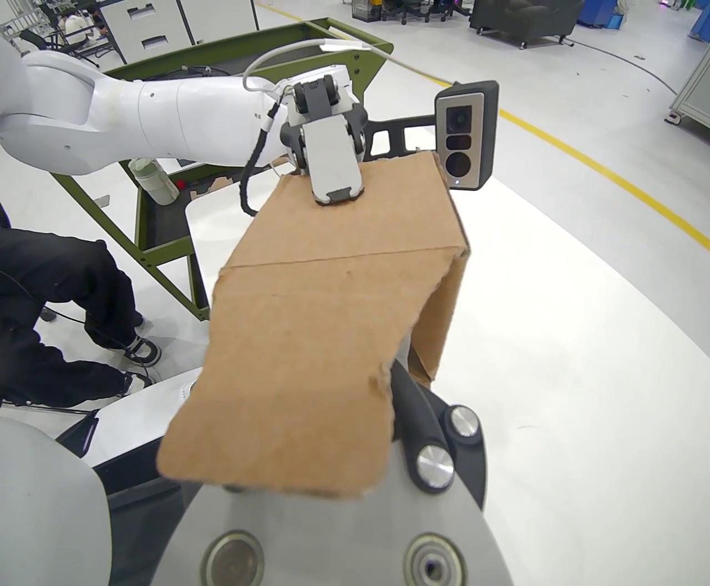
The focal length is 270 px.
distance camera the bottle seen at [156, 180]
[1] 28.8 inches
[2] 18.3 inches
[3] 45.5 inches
[1]
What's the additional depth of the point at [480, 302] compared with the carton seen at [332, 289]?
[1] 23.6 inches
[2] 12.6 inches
[2]
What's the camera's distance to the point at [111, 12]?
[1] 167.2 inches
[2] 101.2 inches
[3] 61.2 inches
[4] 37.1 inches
[4]
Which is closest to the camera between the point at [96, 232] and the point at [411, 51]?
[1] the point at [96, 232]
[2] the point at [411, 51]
[1]
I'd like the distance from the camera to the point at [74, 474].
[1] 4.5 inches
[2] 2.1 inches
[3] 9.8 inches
[3]
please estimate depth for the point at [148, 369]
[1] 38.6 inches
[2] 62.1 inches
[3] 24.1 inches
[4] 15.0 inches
[1]
